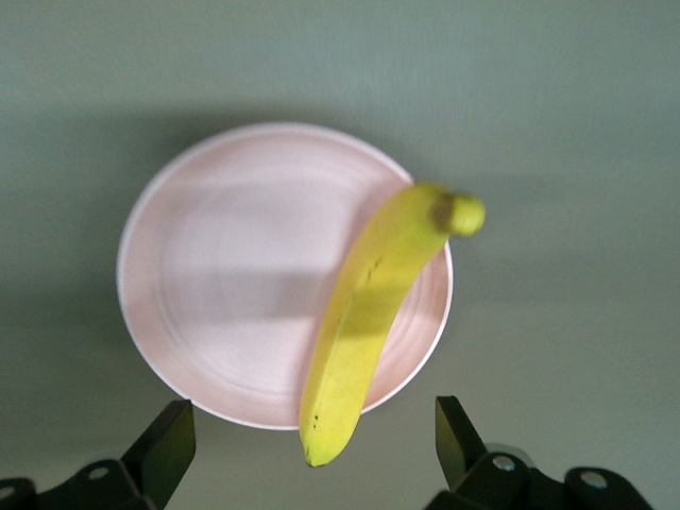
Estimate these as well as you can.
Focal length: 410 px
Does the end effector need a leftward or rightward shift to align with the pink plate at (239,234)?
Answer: Left.
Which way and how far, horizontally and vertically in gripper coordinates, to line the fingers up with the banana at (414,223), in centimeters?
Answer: Right by 4.5 cm, then up by 7.1 cm.
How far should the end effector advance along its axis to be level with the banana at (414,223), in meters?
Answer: Approx. 0.037 m.
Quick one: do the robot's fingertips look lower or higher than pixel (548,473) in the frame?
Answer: Higher.
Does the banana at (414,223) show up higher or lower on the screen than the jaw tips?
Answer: Higher.
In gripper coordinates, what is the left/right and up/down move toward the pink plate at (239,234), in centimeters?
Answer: Left by 5.1 cm, then up by 6.3 cm.
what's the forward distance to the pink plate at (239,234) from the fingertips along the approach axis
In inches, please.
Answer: Approx. 3.7 in.
